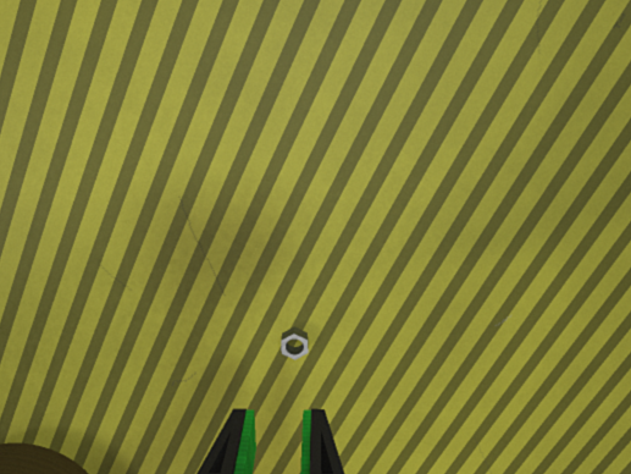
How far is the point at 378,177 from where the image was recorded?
17.0 cm

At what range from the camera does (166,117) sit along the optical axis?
16.2cm

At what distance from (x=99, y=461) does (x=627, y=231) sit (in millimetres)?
222

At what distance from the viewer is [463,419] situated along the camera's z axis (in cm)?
20.8

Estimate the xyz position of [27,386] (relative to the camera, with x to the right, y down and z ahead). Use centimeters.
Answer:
(-11.2, 5.8, 20.1)

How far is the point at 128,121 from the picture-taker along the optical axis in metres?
0.16

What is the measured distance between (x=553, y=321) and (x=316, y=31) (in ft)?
0.44

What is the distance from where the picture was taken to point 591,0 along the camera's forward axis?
0.15 m

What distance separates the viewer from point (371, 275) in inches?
7.23

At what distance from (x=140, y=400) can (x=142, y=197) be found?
84 millimetres

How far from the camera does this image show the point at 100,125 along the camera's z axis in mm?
163

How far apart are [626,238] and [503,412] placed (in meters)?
0.08

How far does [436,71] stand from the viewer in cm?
15.7

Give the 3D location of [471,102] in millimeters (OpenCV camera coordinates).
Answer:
(49, -43, 161)
